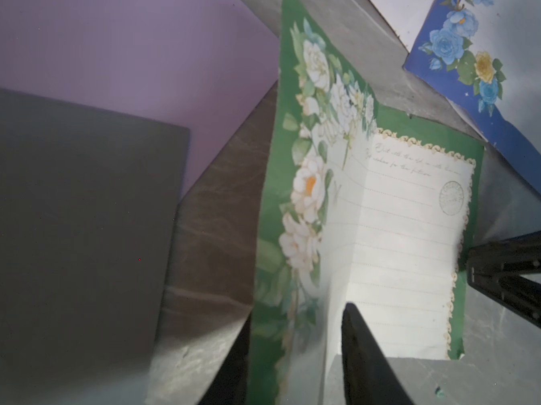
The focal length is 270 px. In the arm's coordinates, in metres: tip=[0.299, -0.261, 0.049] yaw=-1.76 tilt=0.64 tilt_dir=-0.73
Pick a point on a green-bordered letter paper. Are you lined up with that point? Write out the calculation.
Green-bordered letter paper: at (367, 221)
Where the gripper would land, going straight down: (282, 286)
Gap right in the picture ≈ 0.046 m
Gap up in the picture ≈ 0.026 m
Picture right, in the arm's axes = (cos(yaw), sin(yaw)) = (cos(-1.76), sin(-1.76)) = (-0.188, -0.982)
Picture up, in the arm's axes = (-sin(yaw), cos(yaw)) = (0.982, -0.188)
Move = gap right × picture right + gap up × picture up = 0.046 × (-0.188, -0.982) + 0.026 × (0.982, -0.188) = (0.017, -0.050) m
New position = tip + move = (0.299, -0.261) + (0.017, -0.050) = (0.316, -0.311) m
Length of the move = √(0.017² + (-0.050)²) = 0.053 m
Lined up (within 0.02 m)? 0.053 ≥ 0.02, so no
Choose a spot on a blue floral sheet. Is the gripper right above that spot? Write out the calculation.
Blue floral sheet: at (506, 53)
Where the gripper would land, going straight down: (282, 286)
Gap right in the picture ≈ 0.154 m
Gap up in the picture ≈ 0.126 m
Picture right, in the arm's axes = (cos(yaw), sin(yaw)) = (cos(-1.76), sin(-1.76)) = (-0.188, -0.982)
Picture up, in the arm's axes = (-sin(yaw), cos(yaw)) = (0.982, -0.188)
Move = gap right × picture right + gap up × picture up = 0.154 × (-0.188, -0.982) + 0.126 × (0.982, -0.188) = (0.095, -0.175) m
New position = tip + move = (0.299, -0.261) + (0.095, -0.175) = (0.394, -0.436) m
Length of the move = √(0.095² + (-0.175)²) = 0.199 m
Lined up (within 0.02 m)? 0.199 ≥ 0.02, so no
